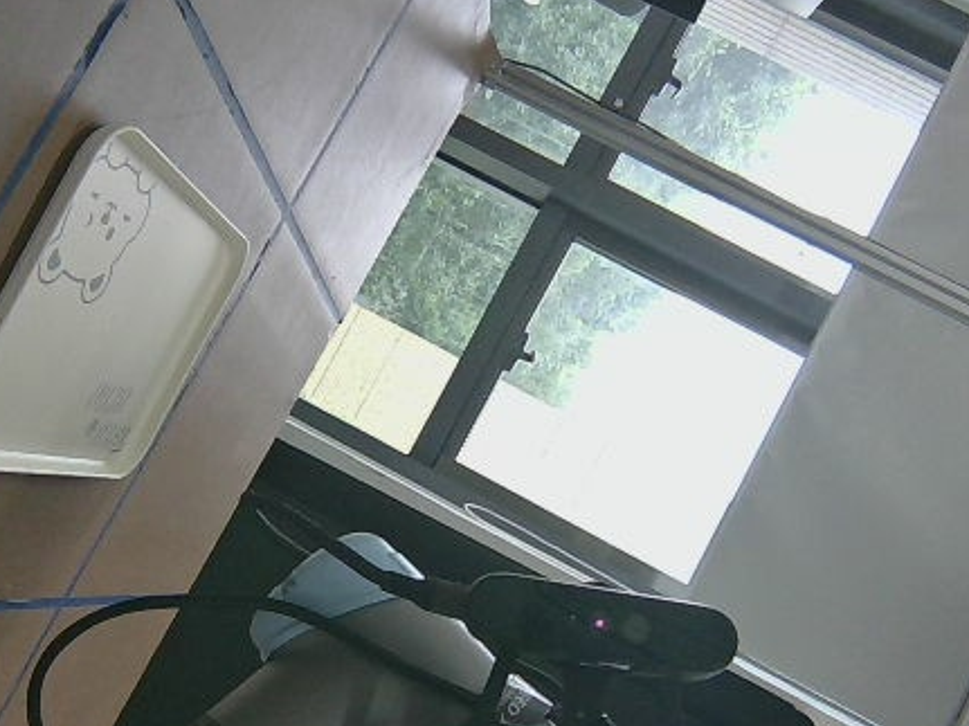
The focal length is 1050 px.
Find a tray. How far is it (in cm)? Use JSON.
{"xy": [93, 336], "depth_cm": 70.7}
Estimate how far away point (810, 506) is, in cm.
212.1
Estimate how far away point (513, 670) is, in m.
0.47
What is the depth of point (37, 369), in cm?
65.6
